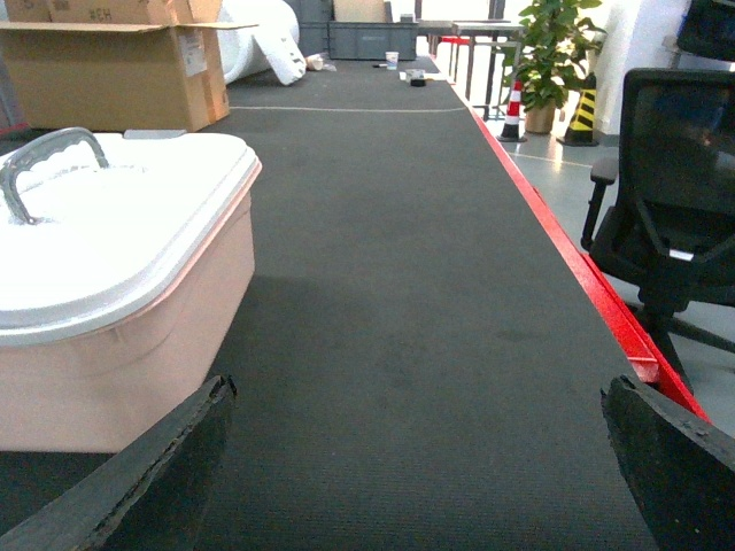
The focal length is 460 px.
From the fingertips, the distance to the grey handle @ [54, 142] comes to 38 cm.
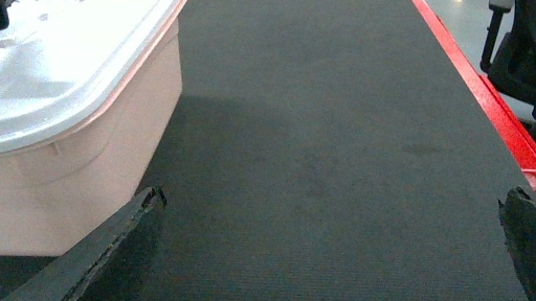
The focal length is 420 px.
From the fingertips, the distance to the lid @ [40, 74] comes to 25 cm.
